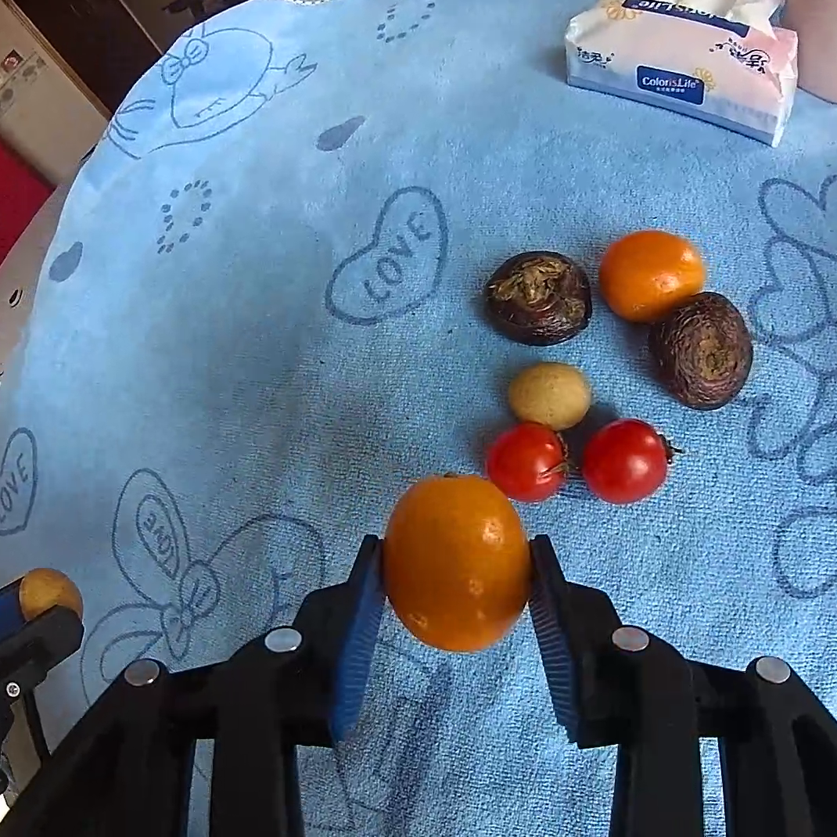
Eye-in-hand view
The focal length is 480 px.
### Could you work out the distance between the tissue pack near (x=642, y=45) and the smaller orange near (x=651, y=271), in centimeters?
roughly 14.8 cm

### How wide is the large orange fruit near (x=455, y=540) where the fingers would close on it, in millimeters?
roughly 35 mm

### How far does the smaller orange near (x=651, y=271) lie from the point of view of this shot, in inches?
roughly 6.0 in

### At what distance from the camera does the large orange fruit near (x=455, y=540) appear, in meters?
roughly 0.104 m

